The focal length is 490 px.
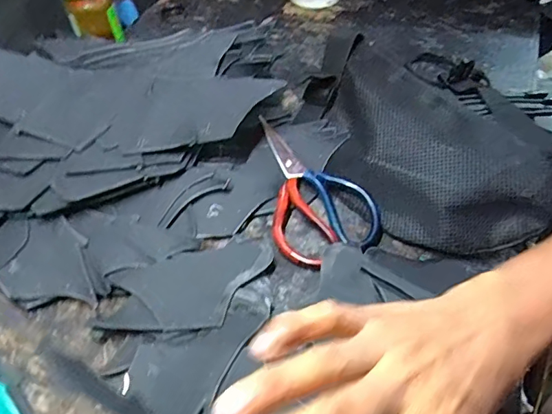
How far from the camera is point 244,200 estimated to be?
50.7 centimetres

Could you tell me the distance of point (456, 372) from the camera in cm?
21.4

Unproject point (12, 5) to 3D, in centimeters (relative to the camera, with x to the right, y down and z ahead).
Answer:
(-32.6, -25.0, 62.6)

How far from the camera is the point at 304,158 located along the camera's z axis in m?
0.529

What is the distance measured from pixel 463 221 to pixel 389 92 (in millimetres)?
162

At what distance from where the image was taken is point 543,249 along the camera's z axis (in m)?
0.283

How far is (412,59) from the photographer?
0.695 m

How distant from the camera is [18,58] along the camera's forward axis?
21.38 inches

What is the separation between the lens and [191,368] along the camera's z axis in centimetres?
38.9

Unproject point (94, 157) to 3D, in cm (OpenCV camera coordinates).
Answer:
(-18.0, -5.0, 49.9)

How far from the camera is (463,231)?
1.441 ft

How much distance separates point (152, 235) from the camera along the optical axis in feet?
1.575

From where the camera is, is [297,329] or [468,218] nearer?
[297,329]

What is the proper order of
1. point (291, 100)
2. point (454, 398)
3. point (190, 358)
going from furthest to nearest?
point (291, 100)
point (190, 358)
point (454, 398)

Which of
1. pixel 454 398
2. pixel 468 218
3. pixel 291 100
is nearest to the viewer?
pixel 454 398

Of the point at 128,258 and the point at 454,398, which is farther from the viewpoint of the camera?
the point at 128,258

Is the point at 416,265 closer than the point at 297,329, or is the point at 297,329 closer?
the point at 297,329

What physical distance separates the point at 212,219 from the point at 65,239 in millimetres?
139

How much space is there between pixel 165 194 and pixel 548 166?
36.8 cm

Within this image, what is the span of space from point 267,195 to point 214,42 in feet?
0.605

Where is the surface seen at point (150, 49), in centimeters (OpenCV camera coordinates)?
(-14.5, -18.3, 57.6)

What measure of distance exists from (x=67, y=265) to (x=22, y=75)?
22.1 cm

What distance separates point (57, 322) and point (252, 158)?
0.800 ft
